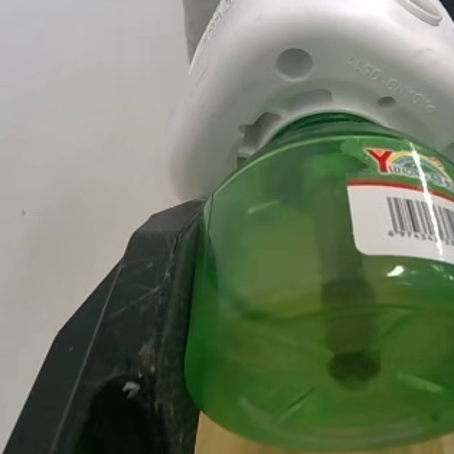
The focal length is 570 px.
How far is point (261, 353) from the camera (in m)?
0.068
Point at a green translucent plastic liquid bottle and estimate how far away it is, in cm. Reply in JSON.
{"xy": [361, 323], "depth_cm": 6.5}
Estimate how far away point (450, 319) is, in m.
0.065
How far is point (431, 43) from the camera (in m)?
0.096
